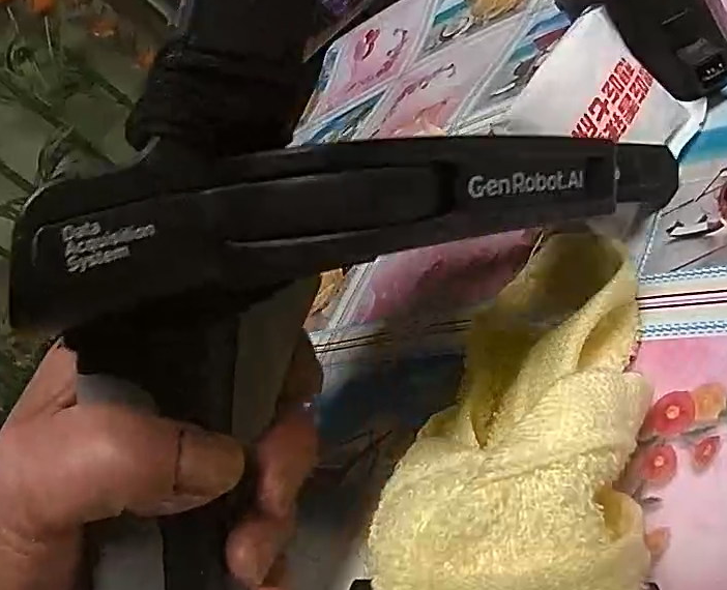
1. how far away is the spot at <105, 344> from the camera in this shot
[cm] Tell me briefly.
11.7 centimetres from the camera.
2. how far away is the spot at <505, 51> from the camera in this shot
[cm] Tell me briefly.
40.0 centimetres from the camera.
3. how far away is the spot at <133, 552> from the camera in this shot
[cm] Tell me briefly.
13.6 centimetres from the camera.
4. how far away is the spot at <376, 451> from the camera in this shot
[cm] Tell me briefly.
21.3 centimetres from the camera.
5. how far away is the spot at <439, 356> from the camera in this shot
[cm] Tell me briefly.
22.2 centimetres from the camera.
